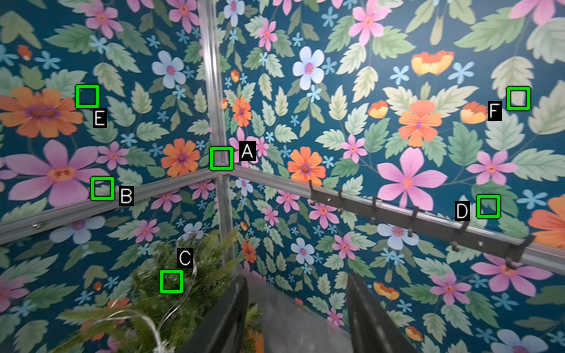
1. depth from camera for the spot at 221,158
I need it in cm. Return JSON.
{"estimate_cm": 72.1}
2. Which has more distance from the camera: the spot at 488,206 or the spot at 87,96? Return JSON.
{"estimate": "spot at 87,96"}
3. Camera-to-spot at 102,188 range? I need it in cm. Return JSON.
{"estimate_cm": 47.6}
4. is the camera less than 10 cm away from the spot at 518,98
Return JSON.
{"estimate": false}
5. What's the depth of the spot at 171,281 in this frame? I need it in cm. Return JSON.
{"estimate_cm": 30.0}
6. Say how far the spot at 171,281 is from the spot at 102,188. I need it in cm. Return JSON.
{"estimate_cm": 34.6}
